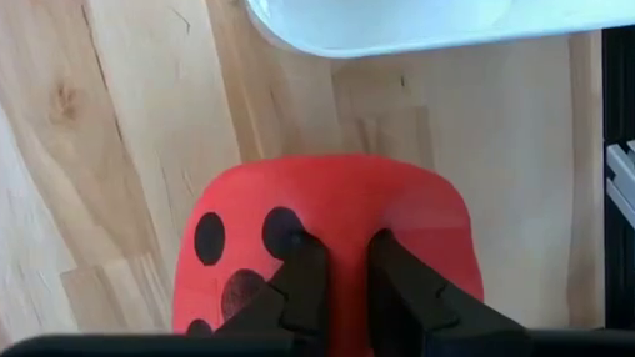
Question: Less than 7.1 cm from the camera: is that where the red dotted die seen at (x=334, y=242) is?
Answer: no

